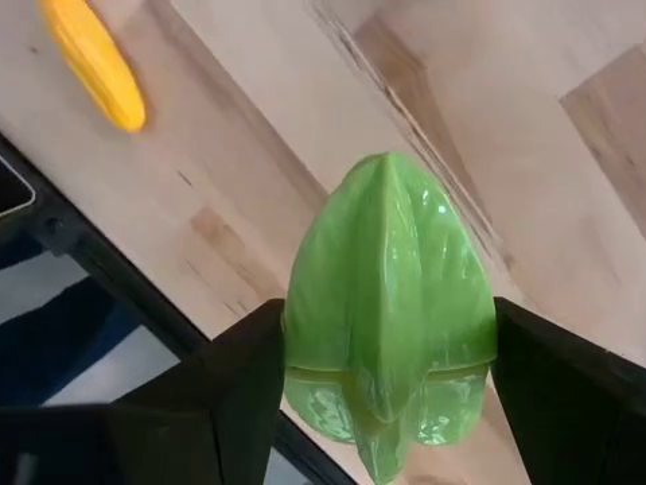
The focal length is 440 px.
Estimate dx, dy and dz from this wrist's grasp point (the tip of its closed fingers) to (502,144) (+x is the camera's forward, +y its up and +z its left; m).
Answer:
(0.056, 0.056, -0.052)

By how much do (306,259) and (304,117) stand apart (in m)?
0.09

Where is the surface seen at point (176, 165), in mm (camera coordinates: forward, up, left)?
(183, 32, 60)

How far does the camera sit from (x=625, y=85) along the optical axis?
14.9 cm

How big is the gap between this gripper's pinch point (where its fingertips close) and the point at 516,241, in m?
0.10

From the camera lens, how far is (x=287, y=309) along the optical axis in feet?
0.32

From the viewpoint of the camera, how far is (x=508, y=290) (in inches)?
7.21

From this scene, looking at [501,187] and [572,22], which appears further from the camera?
[501,187]

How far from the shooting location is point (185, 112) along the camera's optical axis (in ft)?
0.57

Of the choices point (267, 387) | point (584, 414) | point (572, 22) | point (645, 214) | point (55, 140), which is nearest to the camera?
point (584, 414)

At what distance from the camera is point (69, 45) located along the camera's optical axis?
158 millimetres

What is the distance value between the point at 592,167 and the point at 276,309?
0.454 feet

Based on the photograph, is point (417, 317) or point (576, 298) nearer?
point (417, 317)

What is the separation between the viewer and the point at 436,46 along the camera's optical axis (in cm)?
15.3

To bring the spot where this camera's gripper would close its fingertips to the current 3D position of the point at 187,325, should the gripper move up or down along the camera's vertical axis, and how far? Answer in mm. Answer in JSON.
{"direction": "down", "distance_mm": 21}

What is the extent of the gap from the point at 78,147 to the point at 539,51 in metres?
0.18

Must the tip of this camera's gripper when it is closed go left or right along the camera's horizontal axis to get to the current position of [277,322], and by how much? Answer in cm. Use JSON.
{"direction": "left", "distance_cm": 2.7}

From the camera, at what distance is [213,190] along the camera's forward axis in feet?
0.61

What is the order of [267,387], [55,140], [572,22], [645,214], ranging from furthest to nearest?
[55,140], [645,214], [572,22], [267,387]

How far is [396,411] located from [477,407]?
0.02 meters

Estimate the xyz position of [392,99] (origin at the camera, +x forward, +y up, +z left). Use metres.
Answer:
(0.162, 0.054, -0.026)

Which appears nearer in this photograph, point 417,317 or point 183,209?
point 417,317

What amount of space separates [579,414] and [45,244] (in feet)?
0.70

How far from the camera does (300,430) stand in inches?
8.94

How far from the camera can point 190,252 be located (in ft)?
0.65

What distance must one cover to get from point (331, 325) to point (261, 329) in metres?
0.01

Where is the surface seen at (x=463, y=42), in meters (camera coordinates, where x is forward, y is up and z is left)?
(0.151, 0.071, -0.050)
